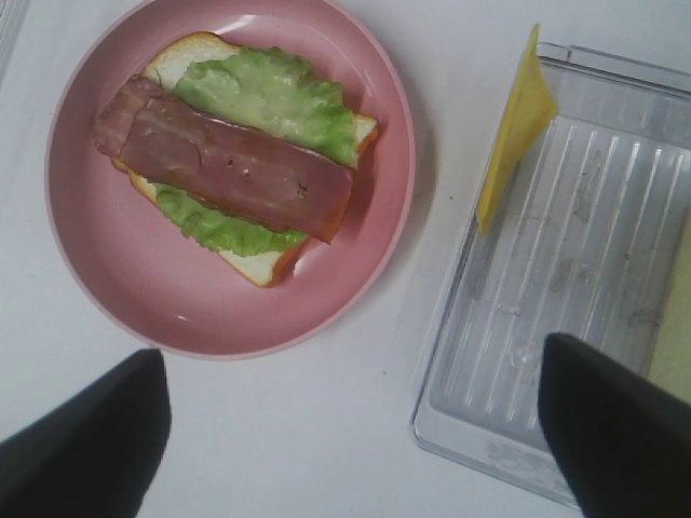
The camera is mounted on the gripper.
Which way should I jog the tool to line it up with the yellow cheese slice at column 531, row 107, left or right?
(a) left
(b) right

(b) right

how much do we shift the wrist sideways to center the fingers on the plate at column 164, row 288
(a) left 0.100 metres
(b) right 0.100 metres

(a) left 0.100 metres

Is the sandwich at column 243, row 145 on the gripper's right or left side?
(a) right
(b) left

(b) left

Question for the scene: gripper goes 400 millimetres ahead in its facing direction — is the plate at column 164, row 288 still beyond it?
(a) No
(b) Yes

(a) No

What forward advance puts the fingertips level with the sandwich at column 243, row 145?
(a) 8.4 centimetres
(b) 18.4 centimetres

(b) 18.4 centimetres

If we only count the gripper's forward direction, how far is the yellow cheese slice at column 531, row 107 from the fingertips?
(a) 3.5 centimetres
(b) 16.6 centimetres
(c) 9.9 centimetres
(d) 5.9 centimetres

(b) 16.6 centimetres

